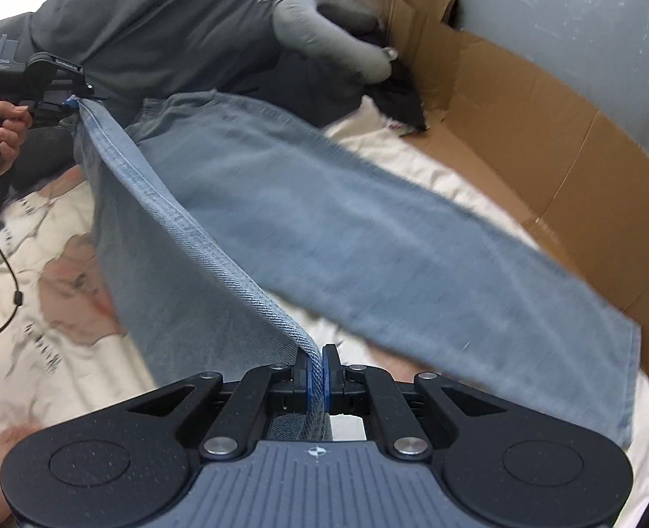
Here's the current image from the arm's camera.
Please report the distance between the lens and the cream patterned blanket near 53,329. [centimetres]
About 30 centimetres from the camera.
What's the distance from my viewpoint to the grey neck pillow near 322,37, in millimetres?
Looks like 460 millimetres.
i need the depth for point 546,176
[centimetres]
It's roughly 43 centimetres from the lens.
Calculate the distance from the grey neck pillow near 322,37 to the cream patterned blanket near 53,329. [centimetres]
Approximately 60 centimetres.
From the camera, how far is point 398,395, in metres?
It's roughly 0.08 metres from the lens.
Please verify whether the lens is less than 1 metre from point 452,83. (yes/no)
Yes.
